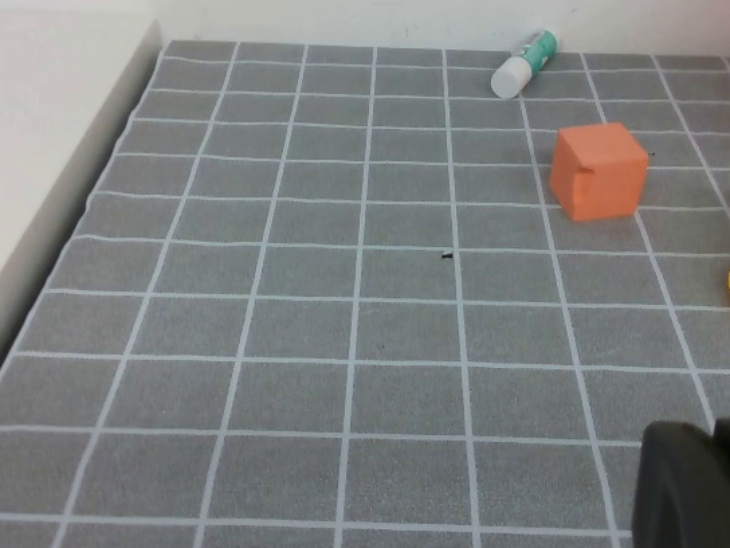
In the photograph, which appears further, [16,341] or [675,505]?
[16,341]

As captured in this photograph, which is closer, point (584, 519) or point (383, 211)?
point (584, 519)

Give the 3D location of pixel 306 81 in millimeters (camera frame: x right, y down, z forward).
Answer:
(-41, -137, 577)

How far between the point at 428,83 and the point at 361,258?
201mm

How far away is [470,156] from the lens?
500 mm

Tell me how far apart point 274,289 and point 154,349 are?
6.5 cm

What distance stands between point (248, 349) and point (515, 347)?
12.3 cm

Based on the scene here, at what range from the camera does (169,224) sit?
44.7cm

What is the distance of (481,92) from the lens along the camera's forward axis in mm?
564

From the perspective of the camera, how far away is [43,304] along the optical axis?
398 mm

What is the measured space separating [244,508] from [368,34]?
413 millimetres

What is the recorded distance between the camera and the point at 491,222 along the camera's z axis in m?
0.447

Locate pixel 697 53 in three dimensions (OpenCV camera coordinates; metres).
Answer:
(0.249, -0.166, 0.607)

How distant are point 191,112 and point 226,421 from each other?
0.270 meters

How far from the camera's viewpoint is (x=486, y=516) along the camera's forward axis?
305 millimetres

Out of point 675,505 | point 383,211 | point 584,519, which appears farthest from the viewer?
point 383,211

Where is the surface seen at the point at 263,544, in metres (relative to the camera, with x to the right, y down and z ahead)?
(-0.037, 0.098, 0.297)

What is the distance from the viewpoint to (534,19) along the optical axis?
59.9 centimetres

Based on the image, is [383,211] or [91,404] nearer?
[91,404]

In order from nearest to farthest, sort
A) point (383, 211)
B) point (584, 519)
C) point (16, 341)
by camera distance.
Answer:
point (584, 519) < point (16, 341) < point (383, 211)

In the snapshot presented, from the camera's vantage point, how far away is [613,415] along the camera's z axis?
1.119 feet

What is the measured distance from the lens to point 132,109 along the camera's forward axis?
0.566 metres

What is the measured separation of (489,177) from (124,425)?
9.98 inches
